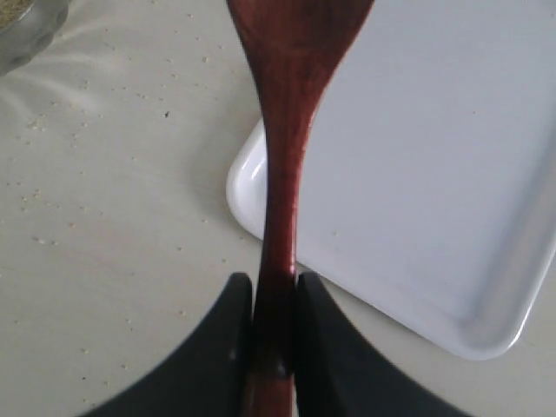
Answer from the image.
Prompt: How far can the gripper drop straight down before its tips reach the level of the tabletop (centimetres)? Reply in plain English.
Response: The tool tip's height over the tabletop is 14.2 cm.

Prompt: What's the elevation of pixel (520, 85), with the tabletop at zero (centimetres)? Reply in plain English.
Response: Measured up from the tabletop, pixel (520, 85) is at 0.0 cm.

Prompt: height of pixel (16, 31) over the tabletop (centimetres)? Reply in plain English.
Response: Measured up from the tabletop, pixel (16, 31) is at 6.2 cm.

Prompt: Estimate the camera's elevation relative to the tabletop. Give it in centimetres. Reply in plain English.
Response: The lens's height over the tabletop is 26.6 cm.

